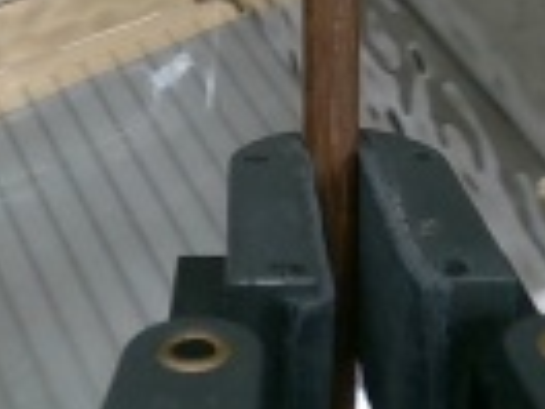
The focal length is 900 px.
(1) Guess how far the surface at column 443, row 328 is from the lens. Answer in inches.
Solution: 3 inches
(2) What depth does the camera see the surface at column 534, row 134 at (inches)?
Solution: 10 inches
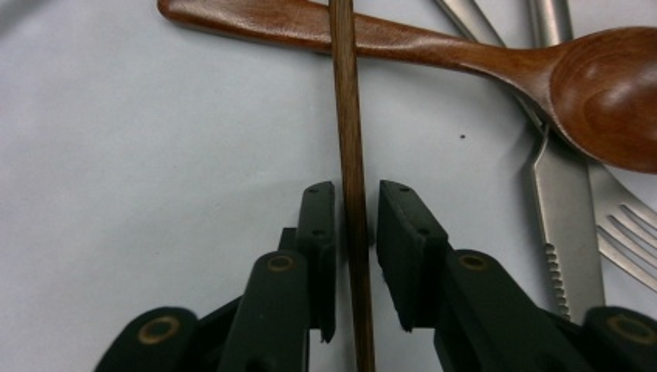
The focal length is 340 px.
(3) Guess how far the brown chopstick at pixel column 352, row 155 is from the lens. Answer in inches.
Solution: 3 inches
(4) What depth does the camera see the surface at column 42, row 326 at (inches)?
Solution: 4 inches
